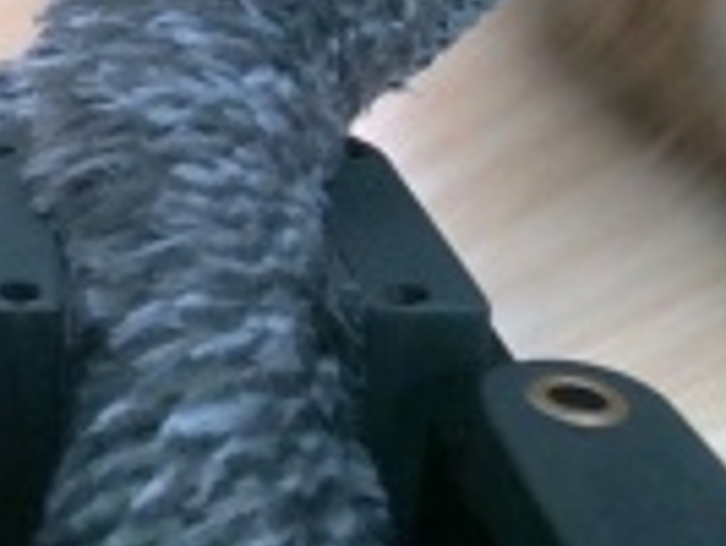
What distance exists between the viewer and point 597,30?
174mm

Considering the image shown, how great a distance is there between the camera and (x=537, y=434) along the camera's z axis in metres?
0.076

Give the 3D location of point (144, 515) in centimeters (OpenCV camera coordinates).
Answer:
(-1.4, 1.6, 7.5)

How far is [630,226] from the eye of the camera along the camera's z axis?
16.4 cm

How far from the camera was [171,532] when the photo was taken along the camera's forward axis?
0.245 feet

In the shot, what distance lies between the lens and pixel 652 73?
170 mm

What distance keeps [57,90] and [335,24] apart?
2.4 cm

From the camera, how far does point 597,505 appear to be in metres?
0.070

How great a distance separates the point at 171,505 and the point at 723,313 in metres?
0.102

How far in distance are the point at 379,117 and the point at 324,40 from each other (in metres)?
0.063

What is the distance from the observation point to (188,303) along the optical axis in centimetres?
8.2

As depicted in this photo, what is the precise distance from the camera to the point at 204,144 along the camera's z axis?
8.9cm

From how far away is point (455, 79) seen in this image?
0.170m

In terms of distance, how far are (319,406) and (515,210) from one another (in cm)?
8.3

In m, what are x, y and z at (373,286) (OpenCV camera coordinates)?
(0.000, 0.001, 0.088)

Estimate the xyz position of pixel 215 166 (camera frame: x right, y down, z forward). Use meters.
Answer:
(-0.011, -0.008, 0.089)
